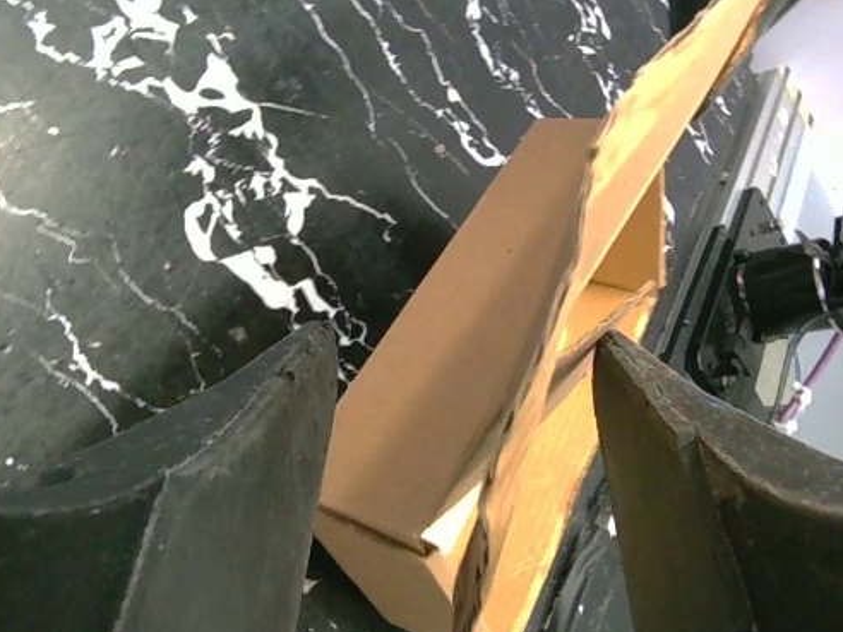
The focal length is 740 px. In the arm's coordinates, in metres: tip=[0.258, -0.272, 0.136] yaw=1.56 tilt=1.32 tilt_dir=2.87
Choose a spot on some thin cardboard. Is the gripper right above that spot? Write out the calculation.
Thin cardboard: at (463, 446)
Going straight down, the gripper lands at: (182, 398)
Error right in the picture ≈ 0.038 m
Error up in the picture ≈ -0.016 m
Picture right, in the arm's axes = (cos(yaw), sin(yaw)) = (cos(1.56), sin(1.56)) = (0.011, 1.000)
Picture up, in the arm's axes = (-sin(yaw), cos(yaw)) = (-1.000, 0.011)
Move = error right × picture right + error up × picture up = 0.038 × (0.011, 1.000) + (-0.016) × (-1.000, 0.011) = (0.016, 0.038) m
Goal = tip + move = (0.258, -0.272) + (0.016, 0.038) = (0.274, -0.234) m
Length of the move = √(0.016² + 0.038²) = 0.041 m
Lined up (within 0.02 m)? 0.041 ≥ 0.02, so no
